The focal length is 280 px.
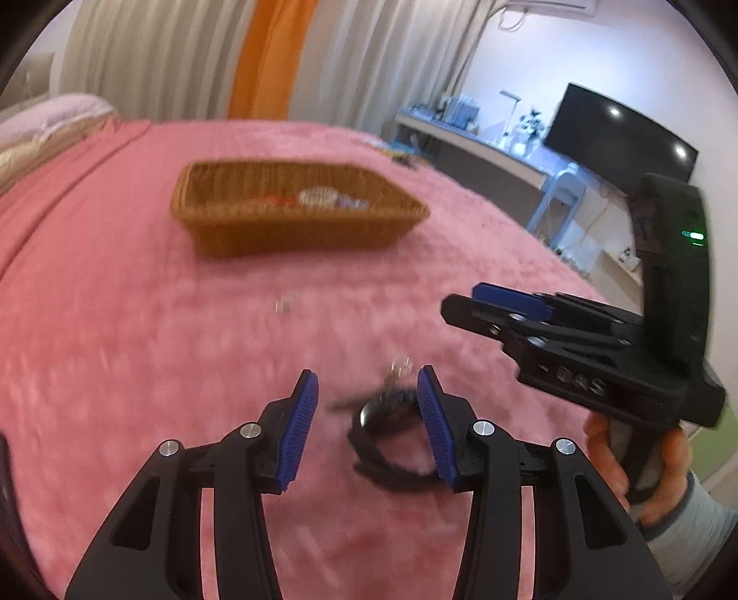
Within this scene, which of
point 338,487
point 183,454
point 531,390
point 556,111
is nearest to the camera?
point 183,454

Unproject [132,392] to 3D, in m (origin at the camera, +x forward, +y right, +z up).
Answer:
(0.129, -0.153, -0.056)

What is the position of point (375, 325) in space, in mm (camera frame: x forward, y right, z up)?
(242, 6, -17)

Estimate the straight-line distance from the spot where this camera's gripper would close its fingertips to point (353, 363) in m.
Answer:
0.077

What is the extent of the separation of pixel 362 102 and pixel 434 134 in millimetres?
632

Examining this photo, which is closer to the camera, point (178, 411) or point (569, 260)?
point (178, 411)

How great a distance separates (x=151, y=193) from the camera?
0.328 metres

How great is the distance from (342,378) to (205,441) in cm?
10.2

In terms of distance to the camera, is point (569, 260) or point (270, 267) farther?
point (569, 260)

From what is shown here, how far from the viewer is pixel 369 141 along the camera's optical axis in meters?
1.085

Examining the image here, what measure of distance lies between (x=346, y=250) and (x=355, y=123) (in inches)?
79.58

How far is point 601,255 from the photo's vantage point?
4.039 ft

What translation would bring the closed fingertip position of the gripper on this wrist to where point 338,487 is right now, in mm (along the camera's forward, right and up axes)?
(3, -16, -66)

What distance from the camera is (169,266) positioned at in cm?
22.4

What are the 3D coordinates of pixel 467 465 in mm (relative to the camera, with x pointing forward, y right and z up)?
(65, 26, -43)

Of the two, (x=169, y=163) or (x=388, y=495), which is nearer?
(x=388, y=495)

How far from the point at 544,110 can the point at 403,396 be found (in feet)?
7.075

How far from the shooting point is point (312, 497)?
0.125m

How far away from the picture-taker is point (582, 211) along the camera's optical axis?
130.4cm

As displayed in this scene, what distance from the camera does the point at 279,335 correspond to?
0.206 meters

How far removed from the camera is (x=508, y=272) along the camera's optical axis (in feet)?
1.362

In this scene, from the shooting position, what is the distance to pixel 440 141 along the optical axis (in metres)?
2.118

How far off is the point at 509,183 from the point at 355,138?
1108 millimetres

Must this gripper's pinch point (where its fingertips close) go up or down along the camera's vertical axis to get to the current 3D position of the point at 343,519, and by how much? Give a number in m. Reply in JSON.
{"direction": "down", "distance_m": 0.078}

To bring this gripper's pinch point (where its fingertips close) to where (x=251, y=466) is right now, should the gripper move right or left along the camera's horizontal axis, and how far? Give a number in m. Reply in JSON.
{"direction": "left", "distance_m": 0.031}

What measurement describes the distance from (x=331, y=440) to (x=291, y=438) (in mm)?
87

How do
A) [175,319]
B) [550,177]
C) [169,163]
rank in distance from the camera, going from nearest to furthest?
[175,319] → [169,163] → [550,177]
